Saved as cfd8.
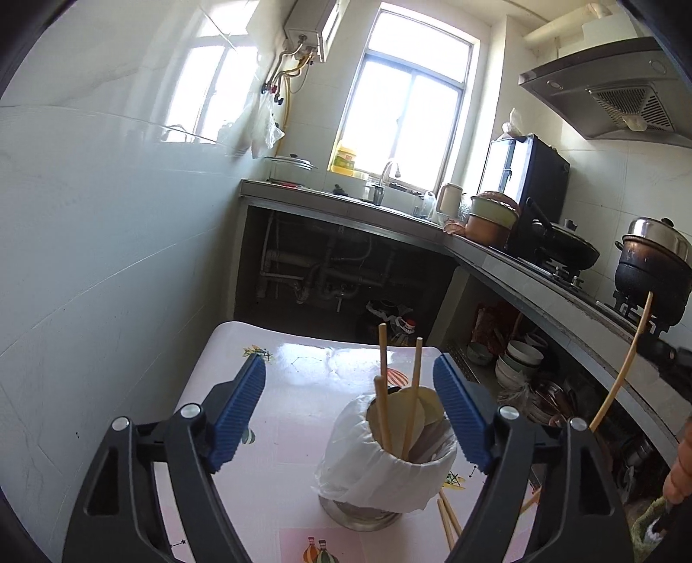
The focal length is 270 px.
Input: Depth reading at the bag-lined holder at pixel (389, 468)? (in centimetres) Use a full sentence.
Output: The estimated depth of the bag-lined holder at pixel (389, 468) from the camera is 18.3cm.
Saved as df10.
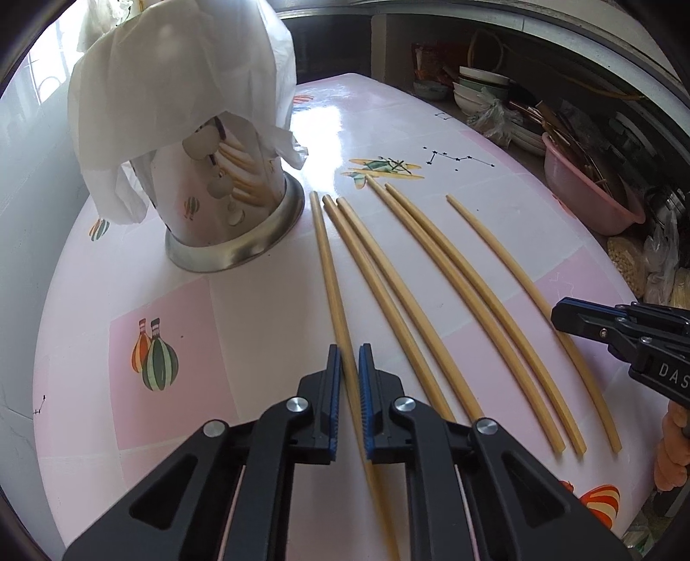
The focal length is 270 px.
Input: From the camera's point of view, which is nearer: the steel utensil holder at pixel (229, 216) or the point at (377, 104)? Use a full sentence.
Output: Of the two, the steel utensil holder at pixel (229, 216) and the point at (377, 104), the one nearest the camera is the steel utensil holder at pixel (229, 216).
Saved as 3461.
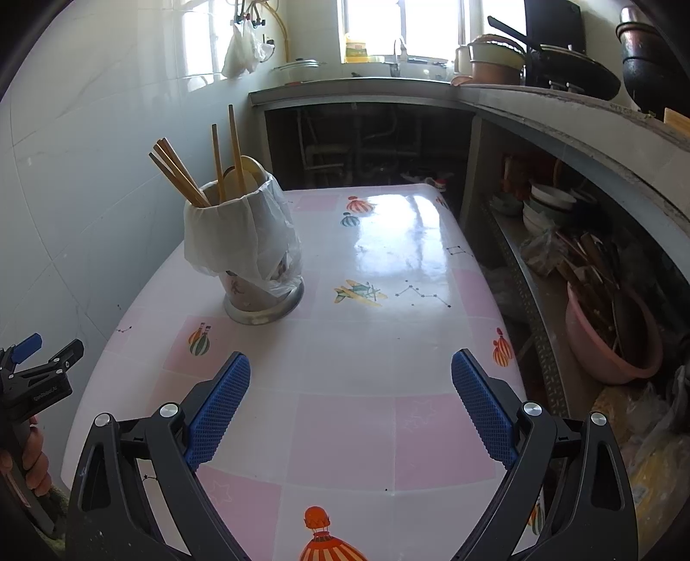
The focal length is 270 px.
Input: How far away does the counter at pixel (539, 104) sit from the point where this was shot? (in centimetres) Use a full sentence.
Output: Judging by eye, the counter at pixel (539, 104) is 27.4cm from the camera.
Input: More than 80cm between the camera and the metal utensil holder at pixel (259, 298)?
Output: No.
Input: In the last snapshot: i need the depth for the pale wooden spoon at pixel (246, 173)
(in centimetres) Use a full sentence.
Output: The estimated depth of the pale wooden spoon at pixel (246, 173) from the camera is 27.1cm.
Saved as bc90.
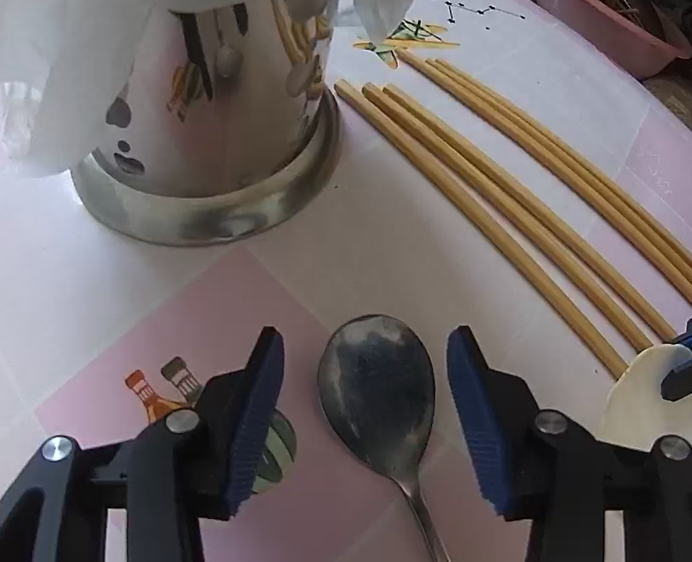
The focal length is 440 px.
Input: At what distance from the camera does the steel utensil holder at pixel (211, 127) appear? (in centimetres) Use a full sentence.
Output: The estimated depth of the steel utensil holder at pixel (211, 127) from the camera is 11.7cm.
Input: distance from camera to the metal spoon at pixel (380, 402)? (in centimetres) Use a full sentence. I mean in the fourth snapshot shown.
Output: The metal spoon at pixel (380, 402) lies at roughly 12.4cm from the camera.
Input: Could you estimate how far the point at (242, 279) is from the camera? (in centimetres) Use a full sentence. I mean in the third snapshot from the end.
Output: The depth of the point at (242, 279) is 15.9cm.
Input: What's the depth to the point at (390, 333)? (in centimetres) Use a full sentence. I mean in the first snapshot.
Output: The point at (390, 333) is at a depth of 127.4cm.
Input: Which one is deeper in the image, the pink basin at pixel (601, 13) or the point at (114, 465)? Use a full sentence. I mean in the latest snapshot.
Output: Of the pair the point at (114, 465) and the pink basin at pixel (601, 13), the one farther out is the pink basin at pixel (601, 13).
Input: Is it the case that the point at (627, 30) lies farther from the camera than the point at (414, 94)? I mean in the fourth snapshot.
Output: Yes.
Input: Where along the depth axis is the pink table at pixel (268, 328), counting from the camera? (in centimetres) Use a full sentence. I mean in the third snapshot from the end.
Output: The depth at the pink table at pixel (268, 328) is 14.1cm.
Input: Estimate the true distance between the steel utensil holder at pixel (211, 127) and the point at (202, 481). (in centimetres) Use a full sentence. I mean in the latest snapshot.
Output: distance from the steel utensil holder at pixel (211, 127) to the point at (202, 481) is roughly 9.5cm
